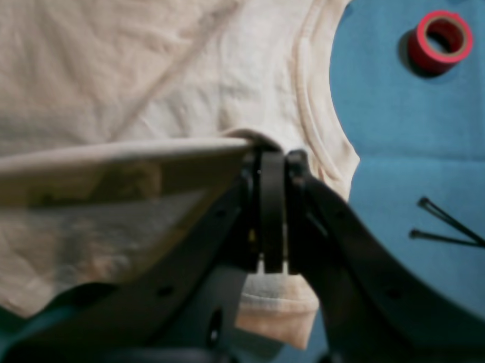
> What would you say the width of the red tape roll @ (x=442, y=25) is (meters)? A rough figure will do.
0.05 m
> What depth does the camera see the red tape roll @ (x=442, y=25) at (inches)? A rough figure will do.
9 in
